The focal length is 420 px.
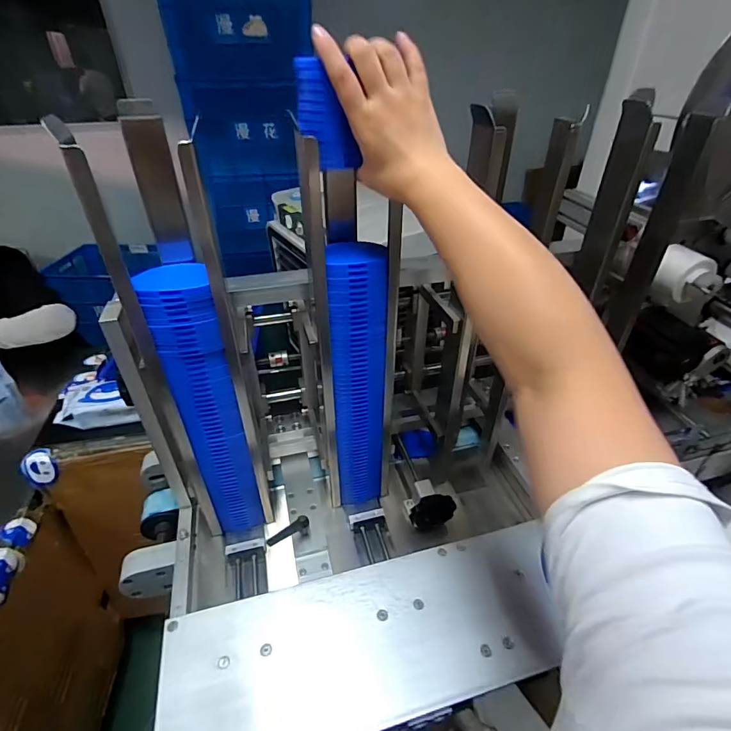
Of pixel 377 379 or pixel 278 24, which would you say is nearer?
pixel 377 379

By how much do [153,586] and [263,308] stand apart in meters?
0.469

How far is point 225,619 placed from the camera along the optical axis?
53.8 centimetres

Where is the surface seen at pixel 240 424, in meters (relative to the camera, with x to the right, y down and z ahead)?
(-0.167, 0.079, 0.567)

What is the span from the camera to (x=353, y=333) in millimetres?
522

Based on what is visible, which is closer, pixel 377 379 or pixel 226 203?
pixel 377 379

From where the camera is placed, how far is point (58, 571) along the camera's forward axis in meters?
0.993

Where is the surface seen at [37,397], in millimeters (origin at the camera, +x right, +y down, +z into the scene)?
(-1089, 105, 1400)

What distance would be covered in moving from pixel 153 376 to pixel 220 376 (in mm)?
77

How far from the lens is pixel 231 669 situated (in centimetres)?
49.6

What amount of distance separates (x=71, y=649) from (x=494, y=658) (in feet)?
3.436

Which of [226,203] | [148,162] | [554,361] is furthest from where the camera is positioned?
[226,203]

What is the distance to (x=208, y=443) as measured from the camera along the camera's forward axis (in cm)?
56.8

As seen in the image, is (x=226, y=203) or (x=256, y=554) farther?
(x=226, y=203)

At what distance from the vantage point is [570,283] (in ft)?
1.009

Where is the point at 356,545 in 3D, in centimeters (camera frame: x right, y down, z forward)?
(-1.5, 28.5, 66.7)

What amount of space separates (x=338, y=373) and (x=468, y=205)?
11.07 inches

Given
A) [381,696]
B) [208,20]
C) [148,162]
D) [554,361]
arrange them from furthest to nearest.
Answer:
[208,20] > [381,696] > [148,162] > [554,361]

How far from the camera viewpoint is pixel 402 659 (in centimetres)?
51.8

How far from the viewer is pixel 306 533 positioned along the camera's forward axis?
0.634 meters

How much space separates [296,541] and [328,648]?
0.482 feet

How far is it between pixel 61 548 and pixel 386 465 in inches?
34.27

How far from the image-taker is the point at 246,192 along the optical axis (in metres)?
2.545
